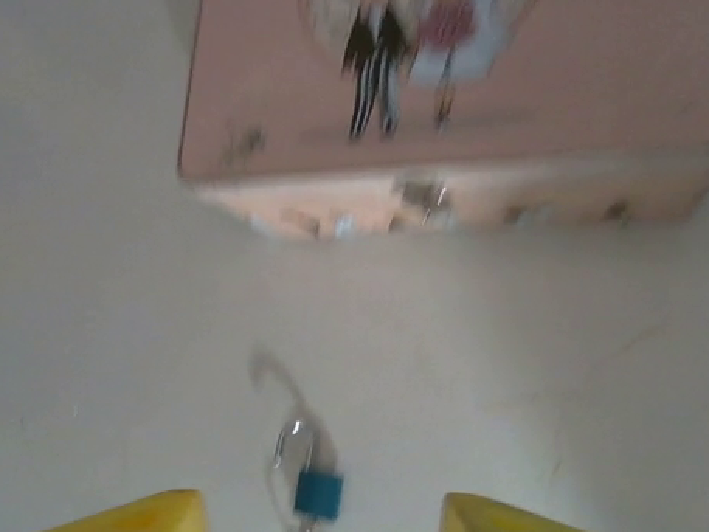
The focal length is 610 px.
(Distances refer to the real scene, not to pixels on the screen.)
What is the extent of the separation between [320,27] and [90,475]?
1.004 ft

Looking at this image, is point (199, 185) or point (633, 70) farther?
point (199, 185)

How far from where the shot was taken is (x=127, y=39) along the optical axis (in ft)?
1.52

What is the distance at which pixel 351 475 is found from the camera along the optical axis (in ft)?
1.06

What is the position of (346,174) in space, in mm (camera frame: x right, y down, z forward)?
(-4, -40, 273)

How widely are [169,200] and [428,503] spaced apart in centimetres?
25.5

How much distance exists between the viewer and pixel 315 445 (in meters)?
0.33

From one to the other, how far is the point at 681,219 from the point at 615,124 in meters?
0.09

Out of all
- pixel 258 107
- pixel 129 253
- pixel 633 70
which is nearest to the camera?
pixel 633 70

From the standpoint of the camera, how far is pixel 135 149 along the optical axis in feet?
1.42

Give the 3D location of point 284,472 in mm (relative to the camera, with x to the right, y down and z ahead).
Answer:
(-39, 117, 336)

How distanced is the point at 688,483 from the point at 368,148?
20.6 cm

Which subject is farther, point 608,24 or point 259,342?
point 259,342

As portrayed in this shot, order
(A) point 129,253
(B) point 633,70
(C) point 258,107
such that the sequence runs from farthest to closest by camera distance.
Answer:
(A) point 129,253 > (C) point 258,107 > (B) point 633,70

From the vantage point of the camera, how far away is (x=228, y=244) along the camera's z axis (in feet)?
1.27

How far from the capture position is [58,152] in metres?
0.46

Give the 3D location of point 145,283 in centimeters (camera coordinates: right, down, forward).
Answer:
(-14.1, 1.1, 40.2)

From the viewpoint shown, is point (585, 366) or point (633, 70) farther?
point (585, 366)

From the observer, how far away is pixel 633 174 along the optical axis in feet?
0.82

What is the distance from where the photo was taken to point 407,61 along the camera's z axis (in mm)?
277

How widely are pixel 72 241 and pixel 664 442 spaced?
1.288 ft

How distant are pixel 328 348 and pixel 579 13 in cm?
20.3

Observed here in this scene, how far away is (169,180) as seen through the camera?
16.36 inches
